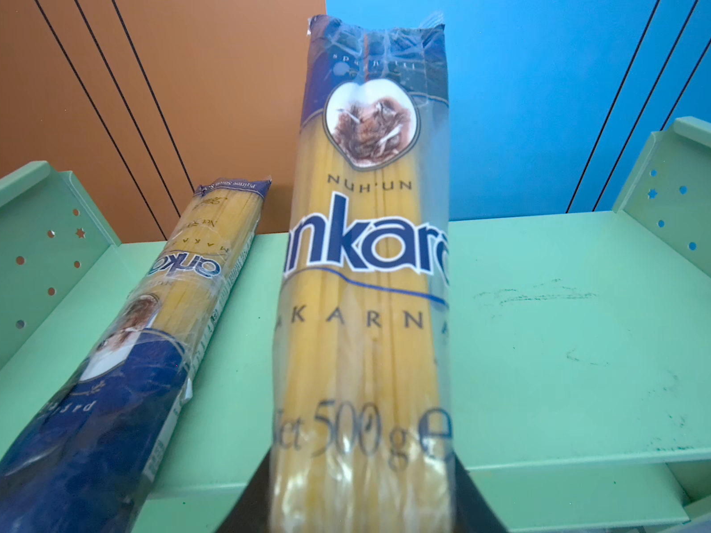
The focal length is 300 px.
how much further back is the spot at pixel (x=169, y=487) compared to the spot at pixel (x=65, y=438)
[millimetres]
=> Approximately 22 mm.
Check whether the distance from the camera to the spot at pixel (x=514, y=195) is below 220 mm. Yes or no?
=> No.
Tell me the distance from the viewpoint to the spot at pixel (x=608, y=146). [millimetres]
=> Approximately 368 mm.
